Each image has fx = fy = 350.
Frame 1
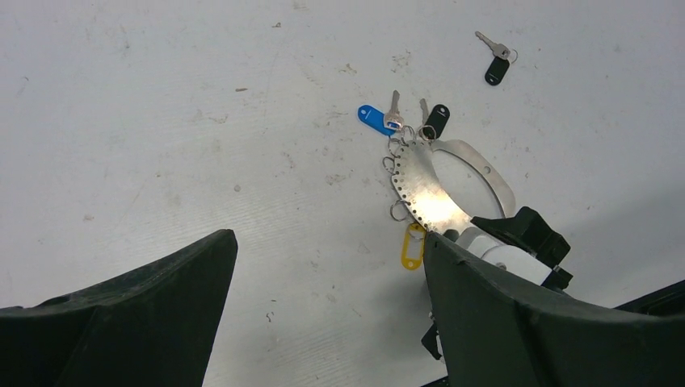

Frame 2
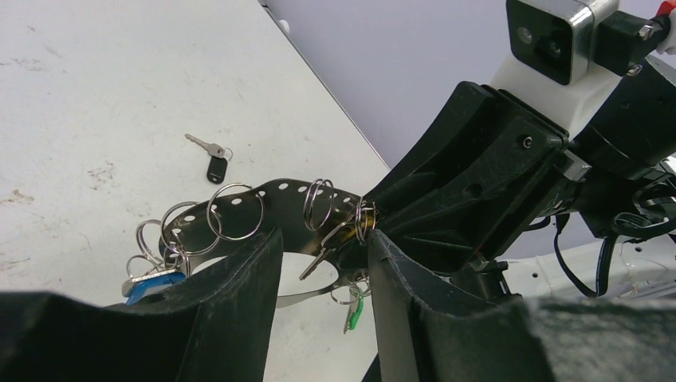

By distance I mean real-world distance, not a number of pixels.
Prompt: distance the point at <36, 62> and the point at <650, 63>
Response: ~52 centimeters

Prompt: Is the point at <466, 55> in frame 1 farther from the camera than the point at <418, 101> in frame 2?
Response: No

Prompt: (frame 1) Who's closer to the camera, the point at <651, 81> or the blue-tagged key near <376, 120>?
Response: The blue-tagged key near <376, 120>

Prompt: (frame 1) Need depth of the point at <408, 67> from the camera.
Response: ~42 centimeters

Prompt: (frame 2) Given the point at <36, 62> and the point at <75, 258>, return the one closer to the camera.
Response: The point at <75, 258>

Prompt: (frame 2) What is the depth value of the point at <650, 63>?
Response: ~19 centimeters

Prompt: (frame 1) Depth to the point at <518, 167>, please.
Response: ~42 centimeters

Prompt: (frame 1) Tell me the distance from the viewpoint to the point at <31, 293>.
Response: ~30 centimeters

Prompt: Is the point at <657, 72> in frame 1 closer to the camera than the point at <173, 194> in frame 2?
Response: No

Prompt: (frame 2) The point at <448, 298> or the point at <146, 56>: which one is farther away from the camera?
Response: The point at <146, 56>

